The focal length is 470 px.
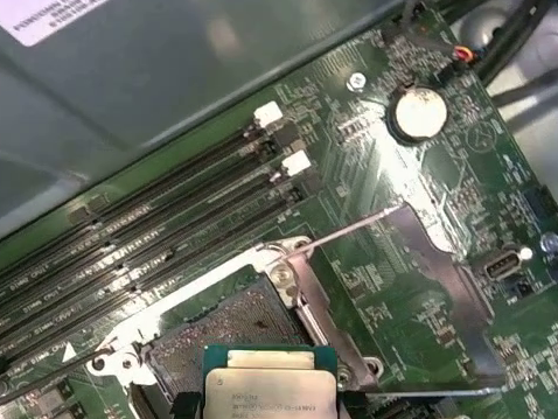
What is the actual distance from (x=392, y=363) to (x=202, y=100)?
0.126m

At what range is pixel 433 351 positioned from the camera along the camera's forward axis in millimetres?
188

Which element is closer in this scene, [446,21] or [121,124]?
[121,124]

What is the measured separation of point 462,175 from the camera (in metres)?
0.192

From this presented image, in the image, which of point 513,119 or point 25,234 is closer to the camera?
point 25,234

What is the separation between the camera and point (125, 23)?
95 mm

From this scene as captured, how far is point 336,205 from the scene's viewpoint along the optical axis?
18.8 centimetres

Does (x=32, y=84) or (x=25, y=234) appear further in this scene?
(x=25, y=234)

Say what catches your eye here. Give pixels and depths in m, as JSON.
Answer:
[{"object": "cpu", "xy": [271, 413], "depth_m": 0.148}]

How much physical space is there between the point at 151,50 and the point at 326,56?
0.314 feet

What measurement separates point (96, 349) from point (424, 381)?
132 millimetres

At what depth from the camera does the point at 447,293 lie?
0.189m

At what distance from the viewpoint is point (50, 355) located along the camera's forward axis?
0.579 feet

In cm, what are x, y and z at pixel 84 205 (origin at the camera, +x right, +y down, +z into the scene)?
(-7.8, -0.1, 18.0)

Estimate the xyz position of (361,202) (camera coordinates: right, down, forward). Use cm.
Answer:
(3.3, -0.3, 18.9)

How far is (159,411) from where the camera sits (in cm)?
17.8

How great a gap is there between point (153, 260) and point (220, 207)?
0.034 meters

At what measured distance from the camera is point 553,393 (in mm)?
191
